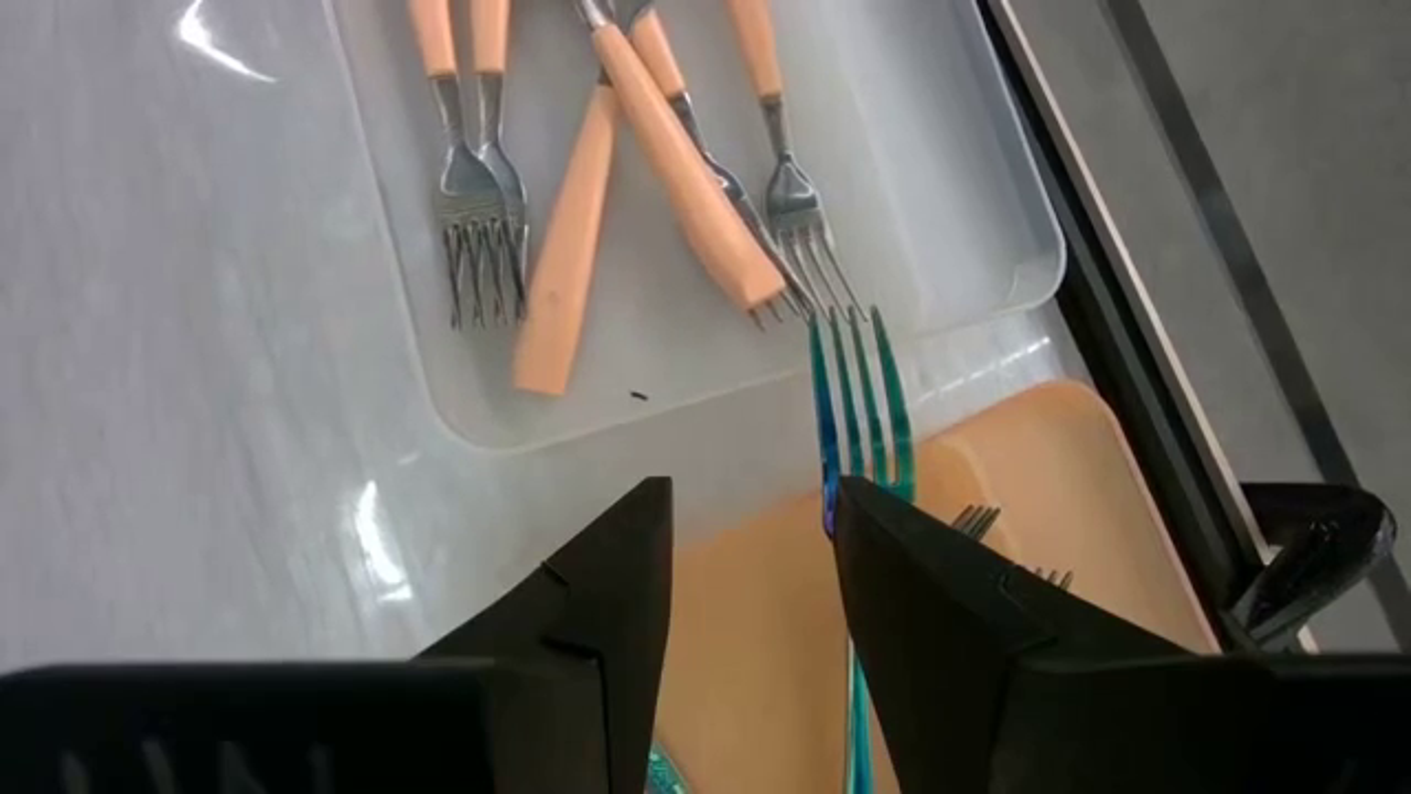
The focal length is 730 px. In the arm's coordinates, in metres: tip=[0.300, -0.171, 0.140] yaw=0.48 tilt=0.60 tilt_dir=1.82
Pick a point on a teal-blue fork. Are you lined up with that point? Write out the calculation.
Teal-blue fork: pixel (856, 442)
Spot straight below the gripper: (671, 541)
Gap right in the image ≈ 0.041 m
Gap up in the image ≈ 0.025 m
Image right, in the arm's axes = (cos(yaw), sin(yaw)) = (cos(0.48), sin(0.48)) = (0.887, 0.462)
Image up, in the arm's axes = (-sin(yaw), cos(yaw)) = (-0.462, 0.887)
Move = gap right * image right + gap up * image up = 0.041 * (0.887, 0.462) + 0.025 * (-0.462, 0.887) = (0.025, 0.041) m
New position = tip + move = (0.300, -0.171) + (0.025, 0.041) = (0.325, -0.130) m
Length of the move = sqrt(0.025^2 + 0.041^2) = 0.048 m
Lined up (within 0.02 m)? 0.048 >= 0.02, so no
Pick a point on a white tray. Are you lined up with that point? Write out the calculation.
White tray: pixel (728, 362)
Spot straight below the gripper: (671, 541)
Gap right in the image ≈ 0.019 m
Gap up in the image ≈ 0.063 m
Image right, in the arm's axes = (cos(yaw), sin(yaw)) = (cos(0.48), sin(0.48)) = (0.887, 0.462)
Image up, in the arm's axes = (-sin(yaw), cos(yaw)) = (-0.462, 0.887)
Move = gap right * image right + gap up * image up = 0.019 * (0.887, 0.462) + 0.063 * (-0.462, 0.887) = (-0.012, 0.065) m
New position = tip + move = (0.300, -0.171) + (-0.012, 0.065) = (0.288, -0.106) m
Length of the move = sqrt((-0.012)^2 + 0.065^2) = 0.066 m
Lined up (within 0.02 m)? 0.066 >= 0.02, so no
